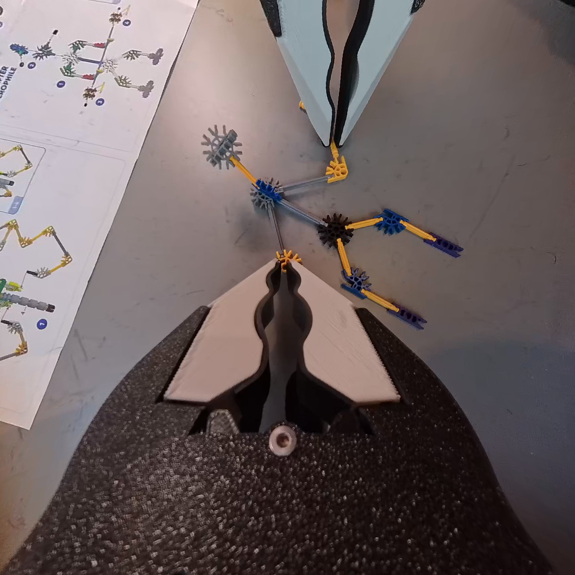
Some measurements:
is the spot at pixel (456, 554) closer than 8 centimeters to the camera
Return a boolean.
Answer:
true
